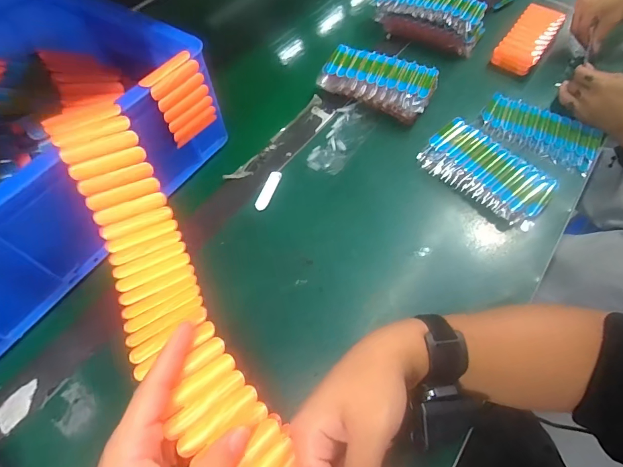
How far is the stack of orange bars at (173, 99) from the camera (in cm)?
44.2
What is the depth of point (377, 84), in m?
0.55
